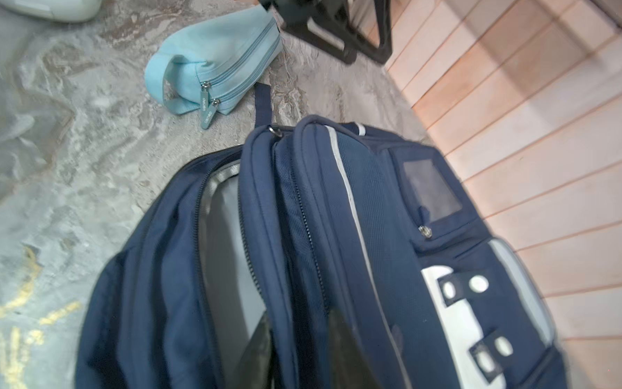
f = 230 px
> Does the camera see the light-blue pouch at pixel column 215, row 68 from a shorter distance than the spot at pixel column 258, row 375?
no
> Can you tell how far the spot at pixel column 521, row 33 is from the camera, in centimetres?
around 40.4 cm
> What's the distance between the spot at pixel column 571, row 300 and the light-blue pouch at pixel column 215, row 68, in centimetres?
around 63.9 cm
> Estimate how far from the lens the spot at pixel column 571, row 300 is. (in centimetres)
around 41.0 cm
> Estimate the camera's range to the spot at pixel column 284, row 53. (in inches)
around 17.1 in
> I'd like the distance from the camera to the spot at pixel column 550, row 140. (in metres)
around 0.399 m
